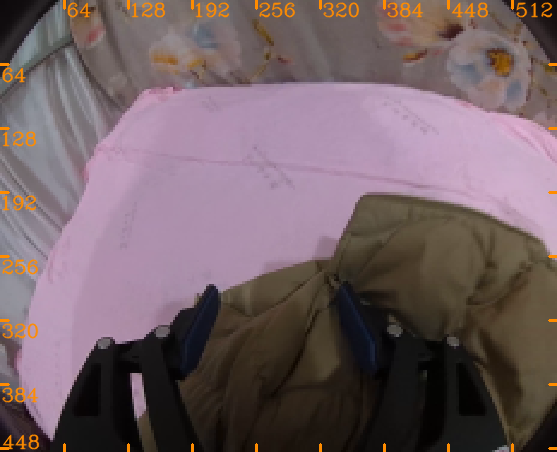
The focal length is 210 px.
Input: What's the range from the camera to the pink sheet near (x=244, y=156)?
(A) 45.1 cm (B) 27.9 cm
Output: (B) 27.9 cm
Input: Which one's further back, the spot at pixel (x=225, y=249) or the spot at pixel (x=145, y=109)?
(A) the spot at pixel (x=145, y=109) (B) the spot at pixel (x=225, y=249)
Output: (A) the spot at pixel (x=145, y=109)
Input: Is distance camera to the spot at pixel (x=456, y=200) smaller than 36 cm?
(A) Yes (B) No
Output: (A) Yes
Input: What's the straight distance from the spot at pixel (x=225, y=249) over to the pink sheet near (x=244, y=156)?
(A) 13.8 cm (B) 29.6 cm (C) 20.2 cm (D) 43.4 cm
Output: (A) 13.8 cm
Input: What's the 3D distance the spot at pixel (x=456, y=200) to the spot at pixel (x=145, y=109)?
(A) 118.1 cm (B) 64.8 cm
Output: (B) 64.8 cm
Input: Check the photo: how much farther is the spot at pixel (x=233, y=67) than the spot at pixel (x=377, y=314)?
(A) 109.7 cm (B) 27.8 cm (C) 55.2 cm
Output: (B) 27.8 cm
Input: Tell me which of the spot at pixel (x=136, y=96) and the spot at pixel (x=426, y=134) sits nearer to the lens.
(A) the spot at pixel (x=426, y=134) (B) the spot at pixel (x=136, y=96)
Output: (A) the spot at pixel (x=426, y=134)
